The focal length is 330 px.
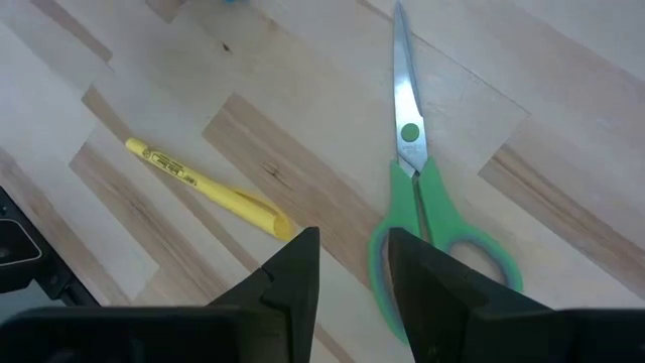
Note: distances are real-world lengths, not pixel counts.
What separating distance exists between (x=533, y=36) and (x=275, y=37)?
0.507ft

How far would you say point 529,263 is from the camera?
17.6 cm

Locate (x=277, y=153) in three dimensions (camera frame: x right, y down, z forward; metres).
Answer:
(-0.029, -0.019, 0.212)

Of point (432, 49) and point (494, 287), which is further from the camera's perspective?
point (432, 49)

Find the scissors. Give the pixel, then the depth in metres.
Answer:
(418,192), 0.188 metres

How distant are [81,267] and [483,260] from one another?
274mm

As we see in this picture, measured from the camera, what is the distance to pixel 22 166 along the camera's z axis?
25.9cm

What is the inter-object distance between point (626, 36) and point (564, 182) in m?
0.083

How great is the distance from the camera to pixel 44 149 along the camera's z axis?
255 mm

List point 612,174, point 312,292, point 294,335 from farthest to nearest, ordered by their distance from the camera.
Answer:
1. point 612,174
2. point 312,292
3. point 294,335

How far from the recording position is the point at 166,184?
0.228m

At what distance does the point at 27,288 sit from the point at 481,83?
0.344m

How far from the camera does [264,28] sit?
21.9cm

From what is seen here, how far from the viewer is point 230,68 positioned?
22.3 cm

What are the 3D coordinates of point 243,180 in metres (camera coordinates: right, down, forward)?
(-0.052, -0.001, 0.216)

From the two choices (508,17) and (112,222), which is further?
(112,222)

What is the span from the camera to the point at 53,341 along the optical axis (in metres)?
0.036

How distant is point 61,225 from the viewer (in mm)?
246

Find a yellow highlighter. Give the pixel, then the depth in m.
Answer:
(207, 187), 0.211 m
